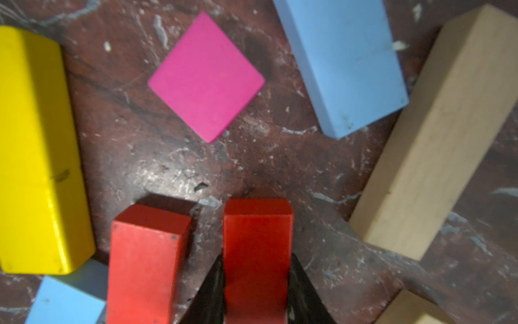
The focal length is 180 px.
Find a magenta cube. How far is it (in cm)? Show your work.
Position in the image: (206, 77)
Endpoints: (174, 111), (236, 47)
Size in the image = sqrt((236 - 174)^2 + (111 - 47)^2) = 89 px
Physical size: about 3.0 cm
Depth = focal length * physical size / size in the image = 180 * 3.0 / 89 = 6.1 cm
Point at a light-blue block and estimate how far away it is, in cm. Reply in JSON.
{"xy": [345, 61], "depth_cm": 6.3}
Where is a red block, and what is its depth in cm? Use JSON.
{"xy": [256, 241], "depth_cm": 7.7}
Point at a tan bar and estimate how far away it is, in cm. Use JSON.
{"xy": [437, 134], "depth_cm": 6.9}
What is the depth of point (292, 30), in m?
0.066
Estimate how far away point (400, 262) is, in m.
0.099
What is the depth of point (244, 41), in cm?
7.5
